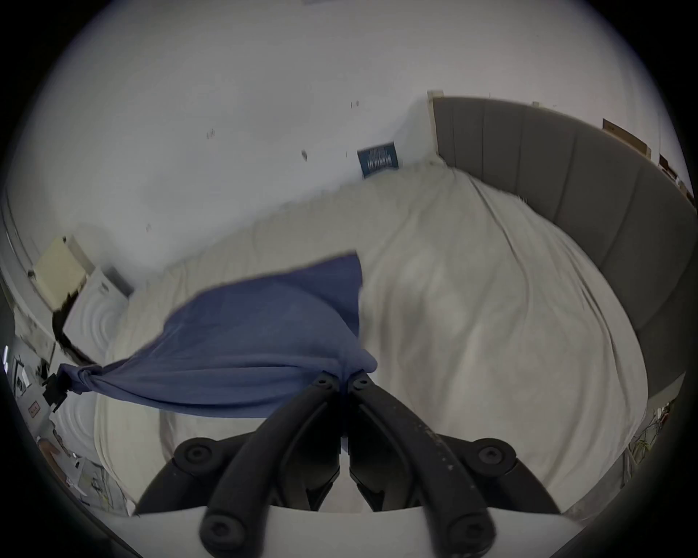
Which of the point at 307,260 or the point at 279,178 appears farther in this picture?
the point at 279,178

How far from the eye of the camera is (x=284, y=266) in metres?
0.53

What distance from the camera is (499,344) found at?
254 mm

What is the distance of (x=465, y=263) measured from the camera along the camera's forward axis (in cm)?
36.6

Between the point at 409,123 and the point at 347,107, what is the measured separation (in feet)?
0.94

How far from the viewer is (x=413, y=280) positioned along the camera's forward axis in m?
0.38

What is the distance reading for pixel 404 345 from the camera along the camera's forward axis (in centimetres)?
30.4

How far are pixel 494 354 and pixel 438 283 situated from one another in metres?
0.16

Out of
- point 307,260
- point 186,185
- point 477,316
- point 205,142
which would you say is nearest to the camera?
point 477,316

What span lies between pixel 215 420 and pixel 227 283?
387mm

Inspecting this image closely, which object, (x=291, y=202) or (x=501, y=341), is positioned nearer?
(x=501, y=341)

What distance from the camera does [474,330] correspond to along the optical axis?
282mm

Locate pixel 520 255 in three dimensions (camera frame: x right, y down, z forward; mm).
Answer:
(351, -50, 328)

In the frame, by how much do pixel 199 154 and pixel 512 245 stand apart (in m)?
1.16

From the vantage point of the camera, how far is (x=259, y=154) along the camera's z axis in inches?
28.72

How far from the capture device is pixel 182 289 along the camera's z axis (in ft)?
2.08

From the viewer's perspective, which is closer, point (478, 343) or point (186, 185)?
point (478, 343)

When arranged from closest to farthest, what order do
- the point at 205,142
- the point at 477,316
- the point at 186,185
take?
the point at 477,316
the point at 205,142
the point at 186,185

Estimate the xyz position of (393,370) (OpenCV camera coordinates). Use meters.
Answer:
(0.065, 0.135, 0.285)

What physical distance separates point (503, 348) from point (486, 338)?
0.04 m

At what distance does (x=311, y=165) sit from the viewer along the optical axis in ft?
2.67

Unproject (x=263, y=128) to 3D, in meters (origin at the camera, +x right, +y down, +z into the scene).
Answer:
(-0.356, -0.622, 0.654)

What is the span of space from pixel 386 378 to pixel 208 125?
3.491ft
